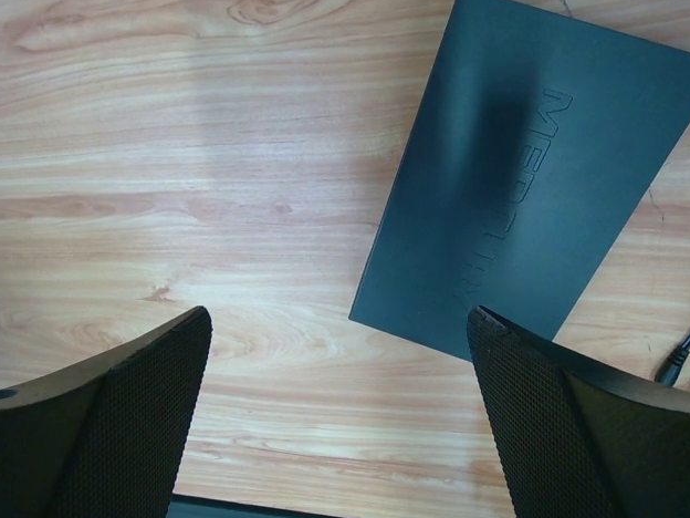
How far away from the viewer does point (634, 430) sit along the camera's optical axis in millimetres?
66

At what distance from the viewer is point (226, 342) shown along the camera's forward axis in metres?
0.288

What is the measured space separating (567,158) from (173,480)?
182 mm

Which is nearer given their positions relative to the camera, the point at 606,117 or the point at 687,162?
the point at 606,117

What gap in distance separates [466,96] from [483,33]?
0.076 feet

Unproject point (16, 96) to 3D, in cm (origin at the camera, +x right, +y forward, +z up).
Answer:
(-18.8, 24.1, 9.3)

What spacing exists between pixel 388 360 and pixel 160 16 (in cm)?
22.4

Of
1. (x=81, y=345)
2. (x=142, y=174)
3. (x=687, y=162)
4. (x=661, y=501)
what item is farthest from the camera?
(x=81, y=345)

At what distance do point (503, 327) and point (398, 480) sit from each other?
9.29 inches

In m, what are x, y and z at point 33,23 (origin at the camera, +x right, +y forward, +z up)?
(-0.163, 0.221, 0.123)

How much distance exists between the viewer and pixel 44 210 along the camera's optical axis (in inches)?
10.70

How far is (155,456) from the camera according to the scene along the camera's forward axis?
4.15 inches

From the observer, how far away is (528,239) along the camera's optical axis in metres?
0.191

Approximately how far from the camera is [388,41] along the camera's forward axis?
0.192 meters

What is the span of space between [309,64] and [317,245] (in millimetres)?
94

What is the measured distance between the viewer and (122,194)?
25.5 centimetres

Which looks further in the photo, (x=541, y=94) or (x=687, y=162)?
(x=687, y=162)

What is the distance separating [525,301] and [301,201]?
125 millimetres

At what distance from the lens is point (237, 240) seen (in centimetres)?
25.2

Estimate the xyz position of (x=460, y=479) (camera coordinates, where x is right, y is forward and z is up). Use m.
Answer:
(0.081, 0.297, -0.154)

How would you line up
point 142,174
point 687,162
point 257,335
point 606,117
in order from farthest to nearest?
1. point 257,335
2. point 142,174
3. point 687,162
4. point 606,117

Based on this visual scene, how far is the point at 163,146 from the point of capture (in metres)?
0.236
